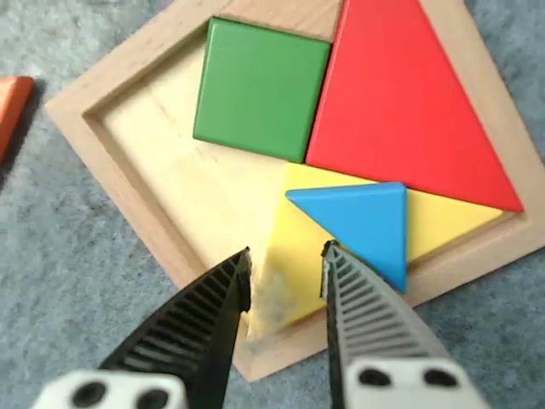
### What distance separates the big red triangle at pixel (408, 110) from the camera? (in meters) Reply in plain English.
The big red triangle at pixel (408, 110) sits 0.110 meters from the camera.

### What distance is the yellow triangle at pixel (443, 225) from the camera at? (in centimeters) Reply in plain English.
In camera coordinates, the yellow triangle at pixel (443, 225) has a depth of 11.9 centimeters.

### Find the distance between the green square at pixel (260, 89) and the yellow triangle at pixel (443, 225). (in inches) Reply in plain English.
The yellow triangle at pixel (443, 225) lies at a distance from the green square at pixel (260, 89) of about 2.7 inches.

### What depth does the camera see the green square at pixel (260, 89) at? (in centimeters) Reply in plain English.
From where the picture was taken, the green square at pixel (260, 89) is about 11.2 centimeters away.

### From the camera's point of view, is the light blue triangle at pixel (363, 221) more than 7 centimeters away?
Yes

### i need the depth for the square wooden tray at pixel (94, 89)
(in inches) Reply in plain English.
The square wooden tray at pixel (94, 89) lies at roughly 4.7 inches from the camera.

